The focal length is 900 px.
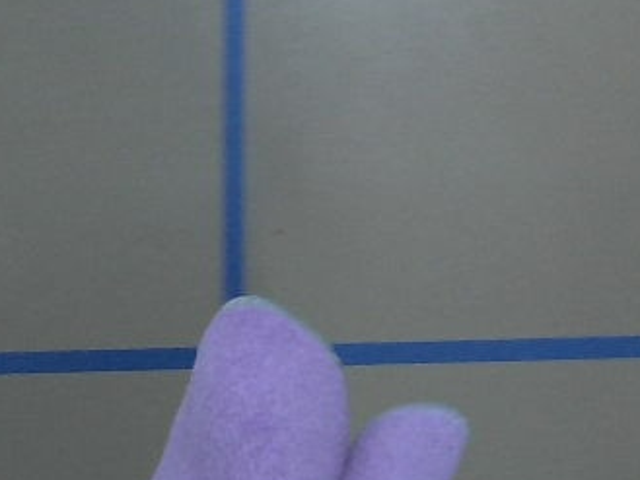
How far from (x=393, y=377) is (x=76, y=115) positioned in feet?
0.621

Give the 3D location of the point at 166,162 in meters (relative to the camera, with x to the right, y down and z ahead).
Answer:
(-0.071, -0.036, 0.412)

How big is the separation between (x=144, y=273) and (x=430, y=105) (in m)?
0.153

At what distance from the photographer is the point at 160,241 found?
0.408 metres

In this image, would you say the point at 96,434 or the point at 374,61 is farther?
the point at 374,61

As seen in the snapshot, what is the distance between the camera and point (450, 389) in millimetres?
409

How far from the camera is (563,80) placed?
428mm

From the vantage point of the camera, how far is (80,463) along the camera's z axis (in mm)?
395

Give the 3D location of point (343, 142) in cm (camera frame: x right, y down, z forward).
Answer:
(1.0, -4.5, 41.9)

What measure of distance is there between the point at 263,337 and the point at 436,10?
0.829 ft

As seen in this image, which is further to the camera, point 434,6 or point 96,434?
point 434,6

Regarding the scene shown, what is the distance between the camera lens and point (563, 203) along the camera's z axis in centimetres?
42.2

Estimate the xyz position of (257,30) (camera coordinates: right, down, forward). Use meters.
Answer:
(-0.029, -0.098, 0.422)

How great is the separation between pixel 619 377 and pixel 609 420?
0.019 meters

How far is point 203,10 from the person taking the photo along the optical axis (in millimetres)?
421

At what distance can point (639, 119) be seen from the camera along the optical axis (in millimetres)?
429

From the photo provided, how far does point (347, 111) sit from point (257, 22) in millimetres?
60

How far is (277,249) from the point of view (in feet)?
1.349

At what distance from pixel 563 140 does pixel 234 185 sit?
5.96 inches

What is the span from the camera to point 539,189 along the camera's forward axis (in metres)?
0.422
